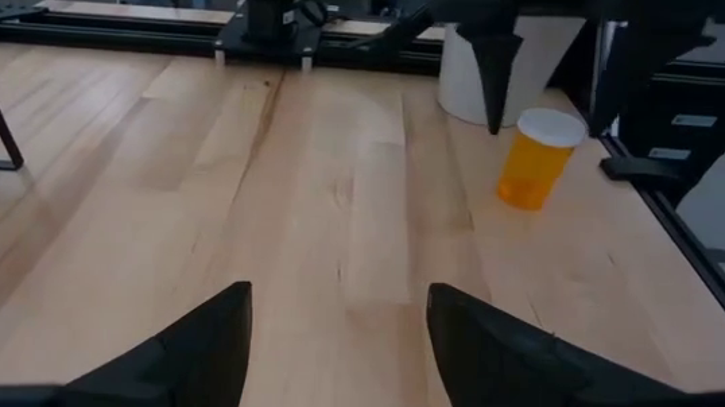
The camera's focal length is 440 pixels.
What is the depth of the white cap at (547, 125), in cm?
29.8
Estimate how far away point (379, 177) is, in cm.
37.6
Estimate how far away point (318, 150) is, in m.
0.403
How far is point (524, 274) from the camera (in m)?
0.299
